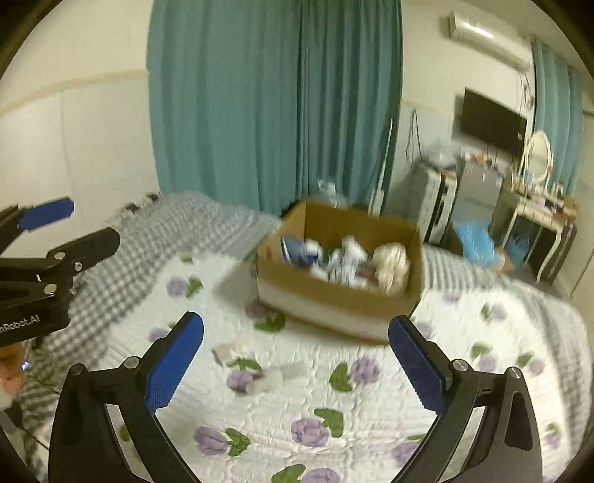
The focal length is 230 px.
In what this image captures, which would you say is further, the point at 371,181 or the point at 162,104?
the point at 371,181

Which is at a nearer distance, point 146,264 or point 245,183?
point 146,264

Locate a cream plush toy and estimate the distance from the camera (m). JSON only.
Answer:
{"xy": [391, 266], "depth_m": 0.306}

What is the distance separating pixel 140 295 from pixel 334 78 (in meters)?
2.049

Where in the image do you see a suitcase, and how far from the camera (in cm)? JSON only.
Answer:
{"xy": [434, 200], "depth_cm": 141.1}

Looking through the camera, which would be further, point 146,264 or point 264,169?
point 264,169

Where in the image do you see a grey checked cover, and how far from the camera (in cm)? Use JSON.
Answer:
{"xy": [123, 260], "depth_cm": 33.3}

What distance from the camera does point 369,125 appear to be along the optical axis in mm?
1685

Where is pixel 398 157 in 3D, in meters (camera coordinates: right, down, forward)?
(0.860, -0.767, 1.700)

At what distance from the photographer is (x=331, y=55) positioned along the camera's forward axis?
1420 mm

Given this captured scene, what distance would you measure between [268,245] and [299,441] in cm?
25.3

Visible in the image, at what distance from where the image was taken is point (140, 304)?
0.313m

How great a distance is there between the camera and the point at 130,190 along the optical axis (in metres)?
0.561

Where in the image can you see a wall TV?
[489, 123]

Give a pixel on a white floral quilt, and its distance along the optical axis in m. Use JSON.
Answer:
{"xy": [334, 408], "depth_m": 0.230}

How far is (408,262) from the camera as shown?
0.311m

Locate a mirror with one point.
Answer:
(539,156)

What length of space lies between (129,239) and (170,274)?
132 mm

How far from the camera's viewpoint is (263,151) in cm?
141.0

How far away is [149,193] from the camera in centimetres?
63.9

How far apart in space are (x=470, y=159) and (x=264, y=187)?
5.142 ft

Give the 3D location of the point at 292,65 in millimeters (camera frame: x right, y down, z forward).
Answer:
(-41, -1466, 1410)

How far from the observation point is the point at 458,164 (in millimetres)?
1264
